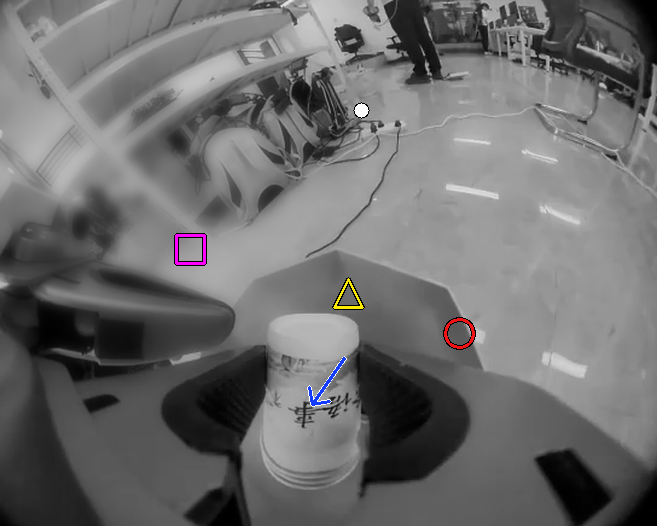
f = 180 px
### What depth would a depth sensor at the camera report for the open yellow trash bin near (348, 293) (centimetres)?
18.0

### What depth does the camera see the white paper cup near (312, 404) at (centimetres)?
8.0

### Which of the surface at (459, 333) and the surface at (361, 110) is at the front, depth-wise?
surface at (459, 333)

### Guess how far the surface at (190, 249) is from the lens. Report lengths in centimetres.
97.0

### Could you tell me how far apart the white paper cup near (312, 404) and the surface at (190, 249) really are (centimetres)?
125.3

